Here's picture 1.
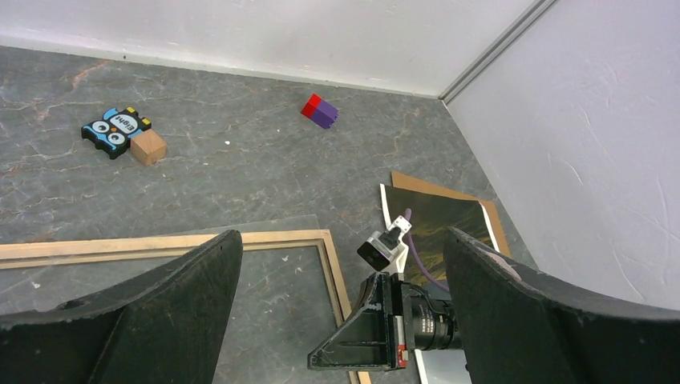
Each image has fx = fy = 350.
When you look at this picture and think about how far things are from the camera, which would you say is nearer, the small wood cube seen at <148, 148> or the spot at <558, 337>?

The spot at <558, 337>.

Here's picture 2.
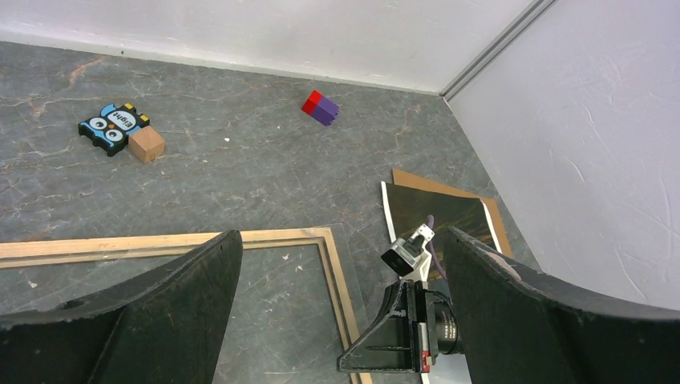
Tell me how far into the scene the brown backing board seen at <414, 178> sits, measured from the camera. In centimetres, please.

70.9 cm.

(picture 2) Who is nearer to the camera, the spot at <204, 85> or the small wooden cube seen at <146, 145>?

The small wooden cube seen at <146, 145>.

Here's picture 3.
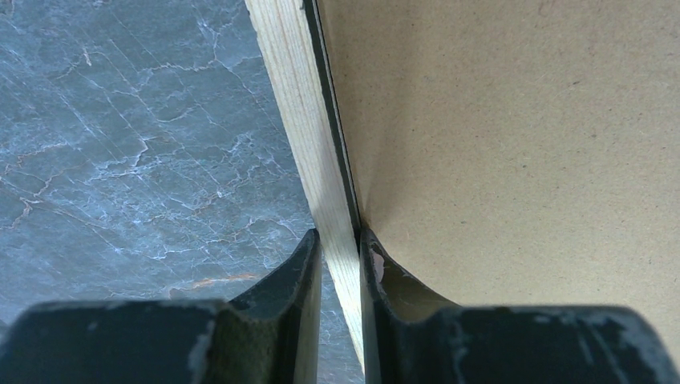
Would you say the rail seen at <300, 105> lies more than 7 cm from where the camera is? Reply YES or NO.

YES.

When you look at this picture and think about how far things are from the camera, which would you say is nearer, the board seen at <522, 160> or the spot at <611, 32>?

The spot at <611, 32>.

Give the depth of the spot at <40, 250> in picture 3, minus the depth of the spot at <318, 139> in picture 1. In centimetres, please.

-41.1 cm.

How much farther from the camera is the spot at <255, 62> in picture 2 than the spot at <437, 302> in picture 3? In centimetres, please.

56.7 cm.

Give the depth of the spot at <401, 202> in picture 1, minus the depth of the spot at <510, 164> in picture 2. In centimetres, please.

-20.6 cm.

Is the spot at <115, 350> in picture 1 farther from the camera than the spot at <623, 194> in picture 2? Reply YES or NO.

NO.

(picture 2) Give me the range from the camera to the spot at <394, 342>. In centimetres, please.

38.4 cm.

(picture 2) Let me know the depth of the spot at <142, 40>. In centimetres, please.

52.9 cm.

